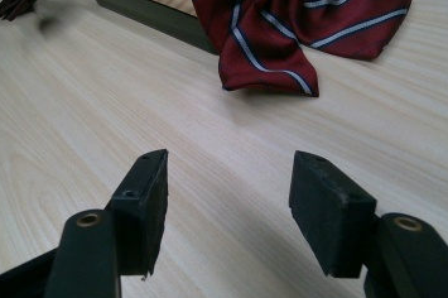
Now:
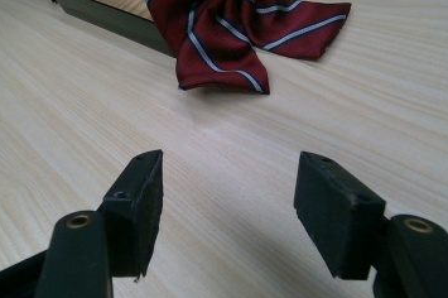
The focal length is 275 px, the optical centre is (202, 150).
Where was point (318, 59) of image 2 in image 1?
[374, 60]
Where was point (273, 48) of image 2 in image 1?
[322, 46]
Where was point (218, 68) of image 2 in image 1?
[264, 68]
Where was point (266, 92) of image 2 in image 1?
[316, 95]
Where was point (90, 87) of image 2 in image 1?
[125, 84]
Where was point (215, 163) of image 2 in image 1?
[259, 170]
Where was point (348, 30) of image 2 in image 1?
[410, 27]
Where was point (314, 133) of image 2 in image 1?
[371, 141]
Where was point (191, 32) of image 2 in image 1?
[235, 28]
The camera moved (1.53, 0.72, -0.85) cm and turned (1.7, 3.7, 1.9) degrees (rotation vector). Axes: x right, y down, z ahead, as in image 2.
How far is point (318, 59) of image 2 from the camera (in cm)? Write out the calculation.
Same point in image 1: (374, 60)
Lens distortion: small
With the camera's turn undone = (374, 60) rotated by (-1.7, -3.7, -1.9) degrees = (346, 67)
Disparity in x = 346 - 318 = 28 px
Pixels from centre = 346 - 202 = 144 px
Depth = (focal length * move right - pixels from centre * move ahead) / disparity = (275 * 1.53 - 144 * (-0.85)) / 28 = (420.75 - (-122.4)) / 28 = 543.15 / 28 = 19.4 cm
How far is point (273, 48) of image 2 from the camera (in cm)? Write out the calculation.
Same point in image 1: (322, 46)
Lens distortion: small
With the camera's turn undone = (322, 46) rotated by (-1.7, -3.7, -1.9) degrees = (297, 54)
Disparity in x = 297 - 273 = 24 px
Pixels from centre = 297 - 202 = 95 px
Depth = (focal length * move right - pixels from centre * move ahead) / disparity = (275 * 1.53 - 95 * (-0.85)) / 24 = (420.75 - (-80.75)) / 24 = 501.5 / 24 = 20.9 cm
